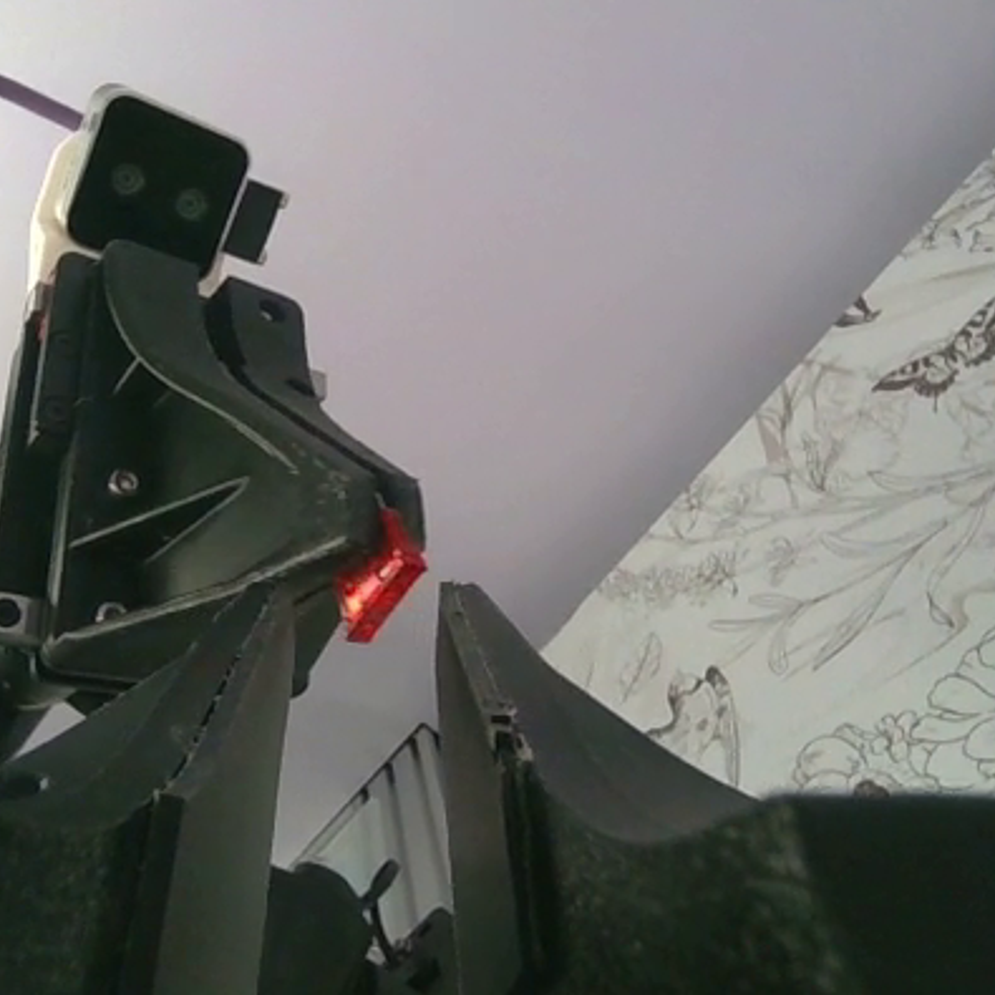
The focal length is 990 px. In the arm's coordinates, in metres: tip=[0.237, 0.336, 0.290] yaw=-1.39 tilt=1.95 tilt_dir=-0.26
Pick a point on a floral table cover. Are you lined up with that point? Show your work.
Floral table cover: at (908, 593)
Going straight down, the gripper lands at: (347, 614)
Error right in the image ≈ 0.080 m
Error up in the image ≈ 0.298 m
Image right, in the arm's axes = (cos(yaw), sin(yaw)) = (cos(-1.39), sin(-1.39)) = (0.180, -0.984)
Image up, in the arm's axes = (-sin(yaw), cos(yaw)) = (0.984, 0.180)
Move = error right × image right + error up × image up = 0.080 × (0.180, -0.984) + 0.298 × (0.984, 0.180) = (0.308, -0.025) m
Goal = tip + move = (0.237, 0.336) + (0.308, -0.025) = (0.545, 0.311) m
Distance to move = √(0.308² + (-0.025)²) = 0.309 m
Lined up (within 0.02 m)? 0.309 ≥ 0.02, so no
